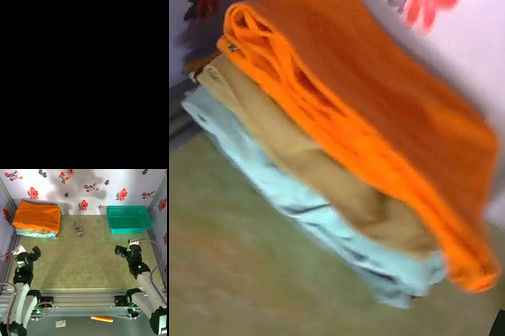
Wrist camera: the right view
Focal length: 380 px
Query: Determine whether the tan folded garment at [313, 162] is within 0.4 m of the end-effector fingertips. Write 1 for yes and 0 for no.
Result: 1
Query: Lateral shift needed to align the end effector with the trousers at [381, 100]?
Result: 0.077 m right
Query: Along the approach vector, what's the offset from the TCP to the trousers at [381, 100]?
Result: 0.338 m
